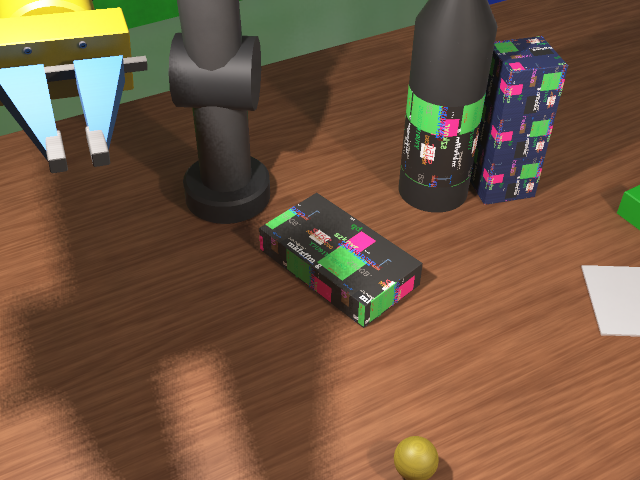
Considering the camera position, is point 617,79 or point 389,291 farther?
point 617,79

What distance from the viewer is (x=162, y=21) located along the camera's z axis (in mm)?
3187

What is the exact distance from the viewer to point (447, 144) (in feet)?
2.99

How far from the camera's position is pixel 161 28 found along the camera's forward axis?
3146 millimetres

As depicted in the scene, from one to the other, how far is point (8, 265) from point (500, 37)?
0.84 m

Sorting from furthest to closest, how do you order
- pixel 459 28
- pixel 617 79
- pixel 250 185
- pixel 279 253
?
pixel 617 79
pixel 250 185
pixel 279 253
pixel 459 28

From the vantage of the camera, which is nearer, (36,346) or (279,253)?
(36,346)

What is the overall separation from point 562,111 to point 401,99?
0.23 meters

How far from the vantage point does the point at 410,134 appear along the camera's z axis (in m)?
0.93

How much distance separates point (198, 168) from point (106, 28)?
18.57 inches

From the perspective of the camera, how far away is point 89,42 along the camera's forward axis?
51.4 centimetres

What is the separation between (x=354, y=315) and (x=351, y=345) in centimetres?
3.5

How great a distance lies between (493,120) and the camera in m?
0.93

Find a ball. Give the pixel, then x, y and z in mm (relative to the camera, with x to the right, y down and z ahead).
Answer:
(416, 458), at (84, 190, 689)

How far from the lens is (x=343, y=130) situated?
1108 mm

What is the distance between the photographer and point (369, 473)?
72.0 cm

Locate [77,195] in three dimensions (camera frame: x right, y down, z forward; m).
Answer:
(-0.305, -0.056, 1.000)

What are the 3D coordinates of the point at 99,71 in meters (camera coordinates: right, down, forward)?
(-0.142, -0.108, 0.511)
